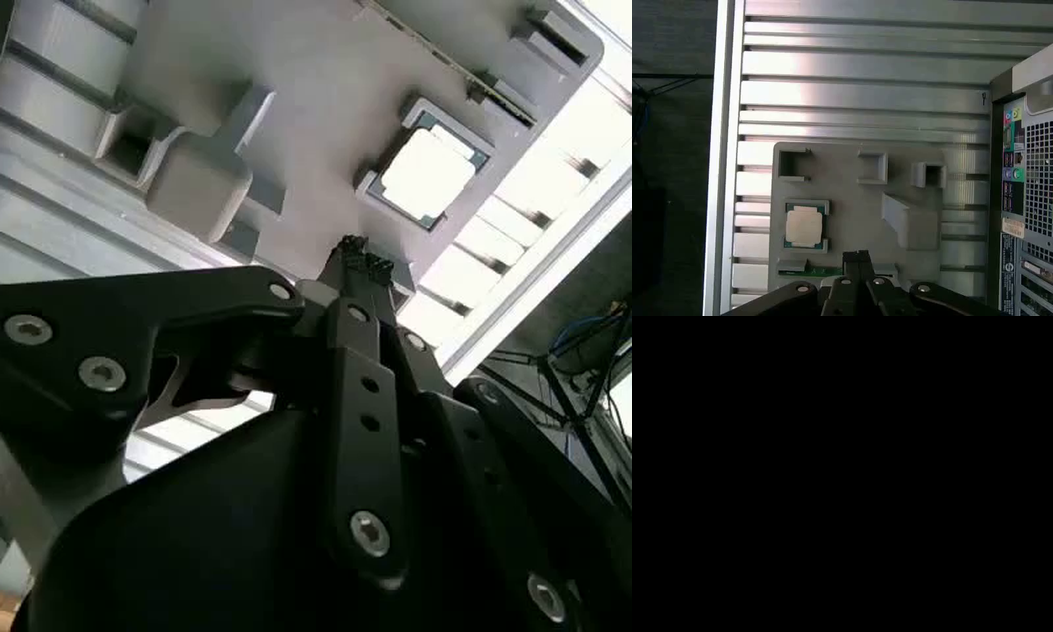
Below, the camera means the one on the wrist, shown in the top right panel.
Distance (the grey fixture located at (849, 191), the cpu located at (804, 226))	7 cm.
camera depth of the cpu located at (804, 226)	32 cm.
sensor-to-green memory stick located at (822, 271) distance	32 cm.
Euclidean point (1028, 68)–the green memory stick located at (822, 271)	32 cm.
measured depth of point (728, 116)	35 cm.
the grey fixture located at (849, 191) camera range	33 cm.
